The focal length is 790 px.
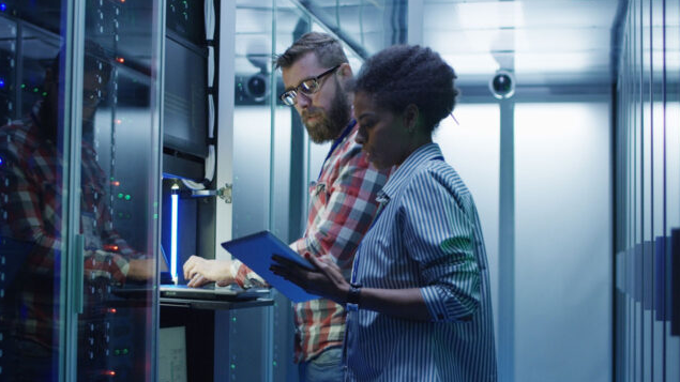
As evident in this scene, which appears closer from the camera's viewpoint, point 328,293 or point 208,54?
point 328,293

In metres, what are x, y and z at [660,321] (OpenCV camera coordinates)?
(0.87, 0.35, 2.15)

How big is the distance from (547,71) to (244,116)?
3131 millimetres

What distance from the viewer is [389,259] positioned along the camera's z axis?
1.55 meters

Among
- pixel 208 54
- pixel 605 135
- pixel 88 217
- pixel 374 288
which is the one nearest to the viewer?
pixel 374 288

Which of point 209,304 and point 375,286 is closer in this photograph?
point 375,286

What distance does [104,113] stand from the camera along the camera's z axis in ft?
6.28

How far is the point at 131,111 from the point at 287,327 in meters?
1.78

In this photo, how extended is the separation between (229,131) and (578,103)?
3.30 m

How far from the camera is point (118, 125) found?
1981 mm

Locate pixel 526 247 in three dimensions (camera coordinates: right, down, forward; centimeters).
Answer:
(135, 41, 573)

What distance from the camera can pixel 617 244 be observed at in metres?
5.55

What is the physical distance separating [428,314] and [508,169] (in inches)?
174

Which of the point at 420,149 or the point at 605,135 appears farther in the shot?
the point at 605,135

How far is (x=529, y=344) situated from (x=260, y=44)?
3243mm

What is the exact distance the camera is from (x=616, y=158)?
18.5 ft

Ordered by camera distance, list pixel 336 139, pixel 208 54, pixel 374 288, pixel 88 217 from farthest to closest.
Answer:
1. pixel 208 54
2. pixel 336 139
3. pixel 88 217
4. pixel 374 288

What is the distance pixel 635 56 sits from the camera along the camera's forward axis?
3.39 m

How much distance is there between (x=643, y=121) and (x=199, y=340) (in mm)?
1787

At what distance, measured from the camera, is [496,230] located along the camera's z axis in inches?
227

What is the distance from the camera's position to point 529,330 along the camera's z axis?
5.68 m

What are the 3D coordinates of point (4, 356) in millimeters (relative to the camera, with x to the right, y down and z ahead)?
(-664, 329, 1567)

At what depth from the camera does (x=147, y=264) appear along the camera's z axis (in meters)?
2.08
